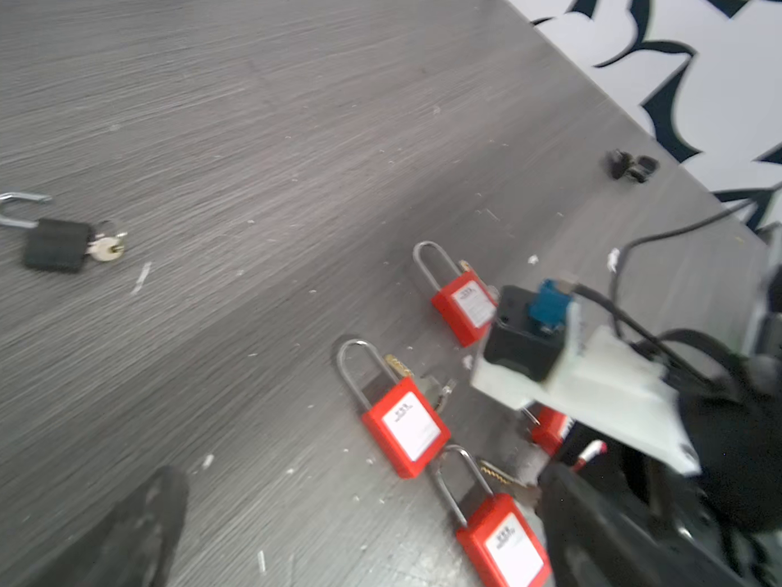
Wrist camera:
<question>If someone looked at this image through the back of the sheet, on which side of the small grey padlock at column 60, row 241 would they see the shackle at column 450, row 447, left or right?</question>
<answer>left</answer>
<question>If the picture were rotated 90 degrees to the left, would the shackle sit below or above the small grey padlock at column 60, row 241?</question>
<answer>above</answer>
